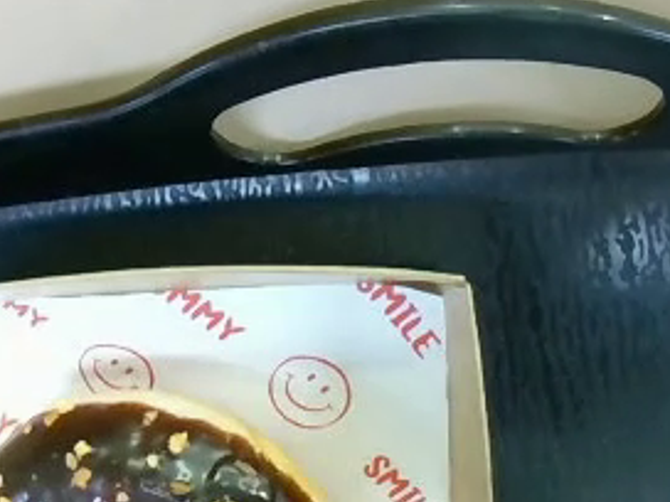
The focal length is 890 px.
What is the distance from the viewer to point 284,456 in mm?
175

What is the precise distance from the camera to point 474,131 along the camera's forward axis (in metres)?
0.17

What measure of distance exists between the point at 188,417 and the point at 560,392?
8.0 cm

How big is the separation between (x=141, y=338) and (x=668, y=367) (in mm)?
112

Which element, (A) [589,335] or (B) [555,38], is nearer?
(B) [555,38]

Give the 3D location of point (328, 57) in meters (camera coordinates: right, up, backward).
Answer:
(-0.001, 0.032, -0.146)

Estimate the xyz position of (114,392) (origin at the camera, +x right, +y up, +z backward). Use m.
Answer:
(-0.046, -0.028, -0.178)

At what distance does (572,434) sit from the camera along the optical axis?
19.1 centimetres

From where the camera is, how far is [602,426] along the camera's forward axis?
0.621 feet

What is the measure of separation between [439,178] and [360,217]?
0.02 metres

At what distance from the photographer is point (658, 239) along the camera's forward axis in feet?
0.58

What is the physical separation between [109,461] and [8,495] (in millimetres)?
27

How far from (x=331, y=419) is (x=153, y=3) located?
0.10m

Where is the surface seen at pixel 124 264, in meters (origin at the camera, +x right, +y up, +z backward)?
(-0.047, -0.002, -0.195)

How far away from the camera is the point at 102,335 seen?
0.17 metres

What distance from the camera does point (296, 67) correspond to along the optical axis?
0.489 ft

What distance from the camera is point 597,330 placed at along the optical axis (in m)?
0.18

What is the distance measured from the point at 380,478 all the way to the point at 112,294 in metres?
0.07

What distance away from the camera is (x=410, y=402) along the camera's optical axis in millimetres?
173

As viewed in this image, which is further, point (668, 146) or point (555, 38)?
point (668, 146)
